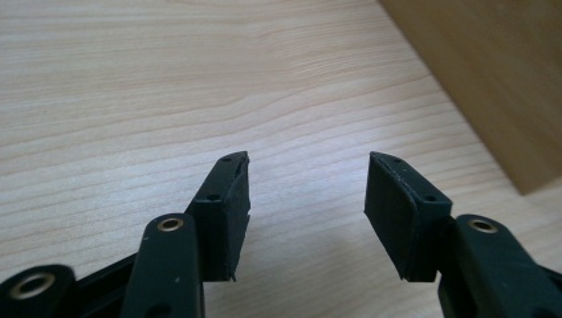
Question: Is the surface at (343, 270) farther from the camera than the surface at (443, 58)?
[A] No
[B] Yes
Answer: [A] No

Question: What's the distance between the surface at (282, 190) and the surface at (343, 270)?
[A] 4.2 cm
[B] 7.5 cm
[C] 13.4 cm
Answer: [A] 4.2 cm

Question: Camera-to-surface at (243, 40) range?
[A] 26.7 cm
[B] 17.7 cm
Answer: [B] 17.7 cm

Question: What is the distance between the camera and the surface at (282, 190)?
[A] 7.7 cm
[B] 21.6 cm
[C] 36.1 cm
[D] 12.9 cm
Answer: [D] 12.9 cm

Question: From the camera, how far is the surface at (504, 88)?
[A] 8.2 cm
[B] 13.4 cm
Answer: [B] 13.4 cm

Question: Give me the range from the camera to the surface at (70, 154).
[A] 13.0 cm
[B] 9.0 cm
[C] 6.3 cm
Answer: [A] 13.0 cm

